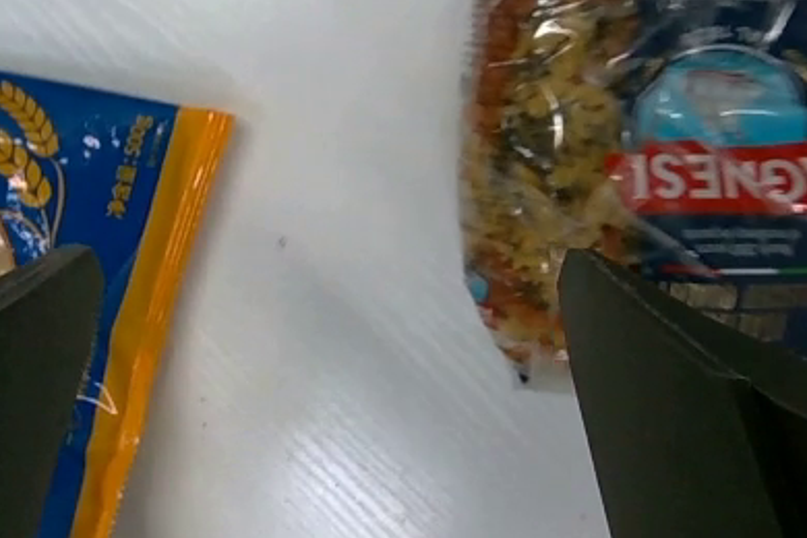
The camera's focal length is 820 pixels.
The camera is separated from the red logo at 673,176 by nine inches.
To line up with the red logo at 673,176, the gripper must shift right.
